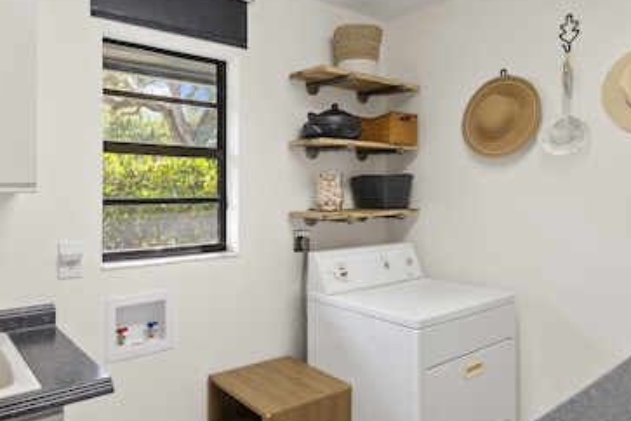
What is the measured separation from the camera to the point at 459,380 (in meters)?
2.12

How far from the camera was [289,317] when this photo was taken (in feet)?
8.50

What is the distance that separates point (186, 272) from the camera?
2.18 meters

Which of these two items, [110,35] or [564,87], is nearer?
[110,35]

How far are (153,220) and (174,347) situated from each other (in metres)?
0.58

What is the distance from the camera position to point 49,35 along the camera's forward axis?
176 centimetres

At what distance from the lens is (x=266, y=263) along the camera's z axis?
2478 mm

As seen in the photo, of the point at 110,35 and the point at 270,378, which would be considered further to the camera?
the point at 270,378

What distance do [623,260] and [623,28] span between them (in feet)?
3.23

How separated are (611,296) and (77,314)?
7.35 ft

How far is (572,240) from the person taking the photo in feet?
7.65

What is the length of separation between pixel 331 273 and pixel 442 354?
65cm

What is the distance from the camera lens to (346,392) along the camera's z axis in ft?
7.19

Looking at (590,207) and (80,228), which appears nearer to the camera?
(80,228)

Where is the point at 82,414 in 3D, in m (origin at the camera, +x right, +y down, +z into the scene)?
(-0.93, 0.80, 1.88)

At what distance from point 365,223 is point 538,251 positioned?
947mm

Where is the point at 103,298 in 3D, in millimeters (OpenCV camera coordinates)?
(-870, 356, 1933)

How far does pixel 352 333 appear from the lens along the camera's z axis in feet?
7.33

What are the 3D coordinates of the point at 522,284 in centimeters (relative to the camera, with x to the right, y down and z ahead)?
(100, 36, 249)

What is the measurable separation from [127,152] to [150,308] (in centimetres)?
70

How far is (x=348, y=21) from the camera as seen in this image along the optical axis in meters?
2.84
